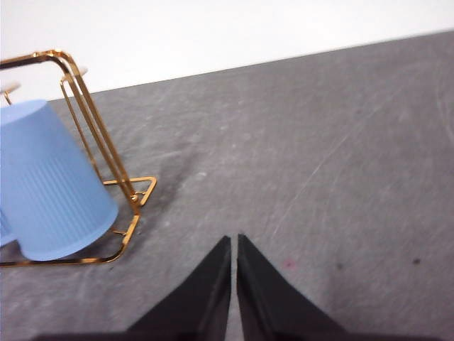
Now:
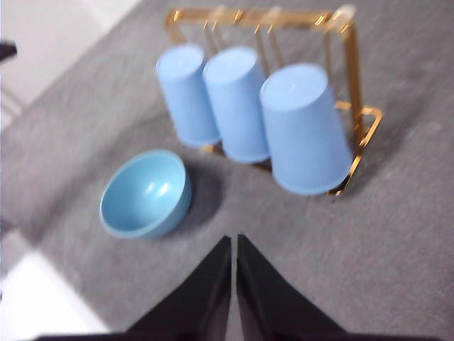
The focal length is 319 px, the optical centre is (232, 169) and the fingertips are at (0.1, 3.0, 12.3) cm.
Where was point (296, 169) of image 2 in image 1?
[44, 221]
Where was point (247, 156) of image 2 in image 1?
out of view
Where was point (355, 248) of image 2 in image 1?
[138, 308]
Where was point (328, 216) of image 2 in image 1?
[105, 286]
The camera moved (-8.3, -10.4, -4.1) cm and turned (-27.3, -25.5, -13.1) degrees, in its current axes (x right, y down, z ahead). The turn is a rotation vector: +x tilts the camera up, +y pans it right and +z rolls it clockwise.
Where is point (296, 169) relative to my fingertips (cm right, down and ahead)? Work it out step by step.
Same point in image 1: (44, 221)
Lens distortion: small
Corrected for the turn = (44, 221) rotated by (27.3, 25.5, 13.1) degrees = (210, 42)
Shift in y = 42 - 169 = -127 px
Pixels from centre = 42 - 169 = -127 px
Depth = (focal length * move down - pixels from centre * move ahead) / shift = (319 * (-10.4) - (-127) * (-4.1)) / (-127) = (-3317.6 - 520.7) / (-127) = -3838.3 / (-127) = 30.2 cm
Right of the camera = (x - centre x) * depth / focal length = (296 - 232) * 30.2 / 319 = 6.1 cm
Down from the camera = (y - centre y) * depth / focal length = (169 - 169) * 30.2 / 319 = 0.0 cm
From the fingertips = (right, down, depth) - fingertips = (6.1, 0.0, 30.2) - (0.1, 3.0, 12.3) = (6.0, -3.0, 17.9) cm
Would the fingertips close on that exact spot? no
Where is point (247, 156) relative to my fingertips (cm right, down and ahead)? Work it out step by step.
Same point in image 1: out of view, so can't triangulate
Estimated depth ≈ 37.0 cm
Right of the camera = (x - centre x) * depth / focal length = (247 - 232) * 37.0 / 319 = 1.7 cm
Down from the camera = (y - centre y) * depth / focal length = (156 - 169) * 37.0 / 319 = -1.5 cm
From the fingertips = (right, down, depth) - fingertips = (1.7, -1.5, 37.0) - (0.1, 3.0, 12.3) = (1.6, -4.5, 24.7) cm
Would the fingertips close on that exact spot? no
